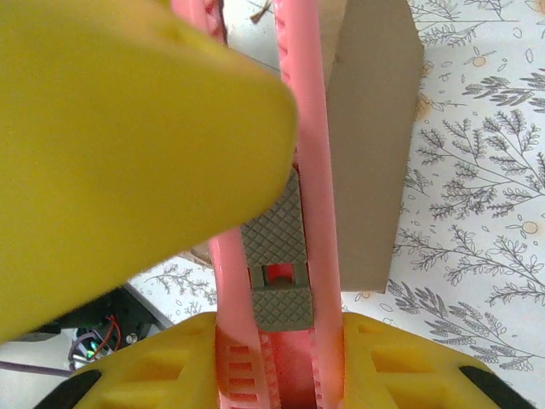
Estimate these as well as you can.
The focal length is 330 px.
> Is the camera more than 300 millimeters away from the point at 378,86?
A) Yes B) No
B
> Distance of the point at 210,306 from the lens?
A) 844 millimeters B) 566 millimeters C) 379 millimeters
C
> Give me the depth of the point at 513,221.
A) 150 millimeters B) 249 millimeters
B
